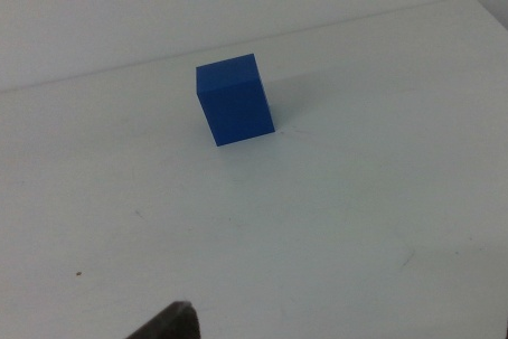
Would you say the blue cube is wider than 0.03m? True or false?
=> True
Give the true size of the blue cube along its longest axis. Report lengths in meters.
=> 0.072m
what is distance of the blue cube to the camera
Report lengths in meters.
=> 0.410m
